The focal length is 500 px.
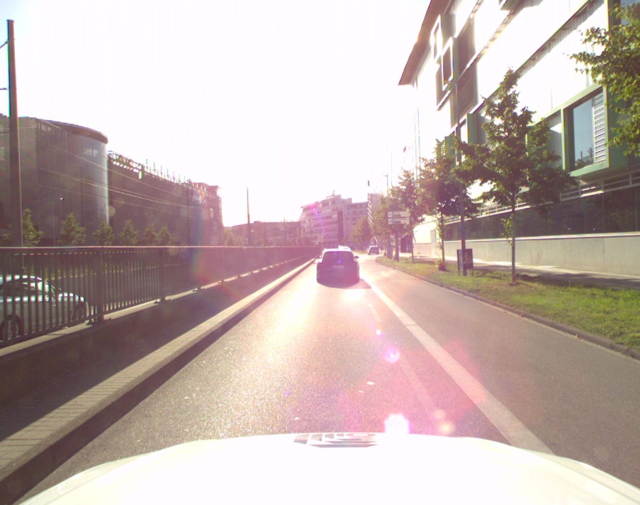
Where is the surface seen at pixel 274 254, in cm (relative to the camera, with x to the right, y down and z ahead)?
(-241, 9, 2625)

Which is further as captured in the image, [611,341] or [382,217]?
[382,217]

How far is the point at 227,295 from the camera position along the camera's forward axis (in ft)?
45.3

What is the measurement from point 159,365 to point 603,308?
28.3 feet

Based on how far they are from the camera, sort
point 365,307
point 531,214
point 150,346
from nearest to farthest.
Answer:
1. point 150,346
2. point 365,307
3. point 531,214

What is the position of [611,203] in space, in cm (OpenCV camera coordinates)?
(1550, -258, 2629)

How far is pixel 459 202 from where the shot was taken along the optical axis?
26.1 metres

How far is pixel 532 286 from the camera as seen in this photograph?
14.8 m

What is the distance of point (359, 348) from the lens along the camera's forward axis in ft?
24.7

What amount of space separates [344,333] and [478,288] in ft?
26.3

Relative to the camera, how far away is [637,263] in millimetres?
17689

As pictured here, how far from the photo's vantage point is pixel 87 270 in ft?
21.0

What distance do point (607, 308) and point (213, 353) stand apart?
783 cm

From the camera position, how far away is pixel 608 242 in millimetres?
19508

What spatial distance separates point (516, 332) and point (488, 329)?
1.65ft

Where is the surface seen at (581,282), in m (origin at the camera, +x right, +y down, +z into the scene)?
(7.91, 0.90, 15.07)

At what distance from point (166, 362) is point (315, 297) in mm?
9145

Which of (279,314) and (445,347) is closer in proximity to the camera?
(445,347)

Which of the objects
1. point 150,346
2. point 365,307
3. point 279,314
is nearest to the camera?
point 150,346

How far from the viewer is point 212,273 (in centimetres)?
1297

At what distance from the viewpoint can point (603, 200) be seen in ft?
85.9

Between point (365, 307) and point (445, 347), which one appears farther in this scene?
point (365, 307)

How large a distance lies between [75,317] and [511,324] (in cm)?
744
